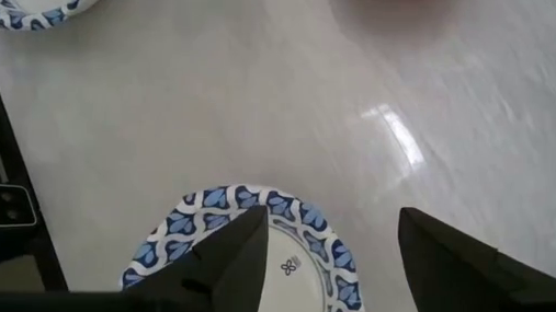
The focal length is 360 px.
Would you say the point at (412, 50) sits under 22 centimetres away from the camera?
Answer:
No
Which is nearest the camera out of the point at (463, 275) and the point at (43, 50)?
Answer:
The point at (463, 275)
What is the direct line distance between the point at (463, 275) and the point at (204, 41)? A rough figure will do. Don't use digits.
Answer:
Thirty-nine centimetres
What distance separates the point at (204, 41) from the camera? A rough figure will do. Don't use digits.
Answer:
Forty centimetres
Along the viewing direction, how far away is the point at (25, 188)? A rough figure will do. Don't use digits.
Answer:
Thirty-seven centimetres
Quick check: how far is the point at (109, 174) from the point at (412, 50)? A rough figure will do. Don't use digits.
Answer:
Thirty-four centimetres
